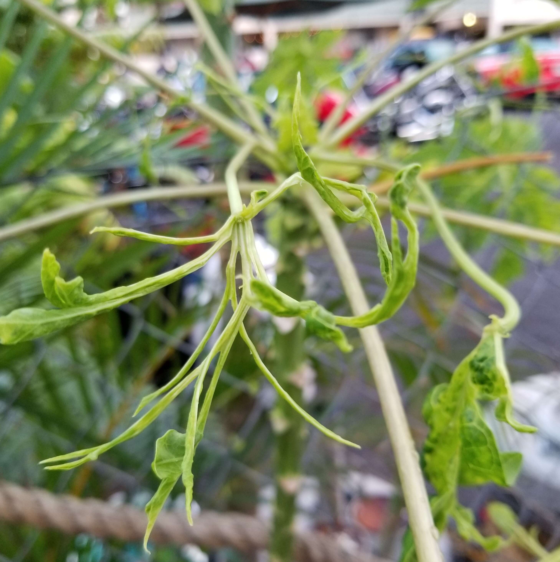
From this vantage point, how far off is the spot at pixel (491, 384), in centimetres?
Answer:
39.6 centimetres
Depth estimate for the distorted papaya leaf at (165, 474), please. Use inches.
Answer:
13.4 inches
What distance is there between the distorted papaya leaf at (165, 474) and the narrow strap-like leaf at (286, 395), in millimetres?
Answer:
80 millimetres
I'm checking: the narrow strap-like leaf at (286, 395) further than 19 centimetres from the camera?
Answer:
yes
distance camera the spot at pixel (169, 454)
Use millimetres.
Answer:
345 millimetres
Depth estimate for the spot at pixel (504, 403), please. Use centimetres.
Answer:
39.7 centimetres
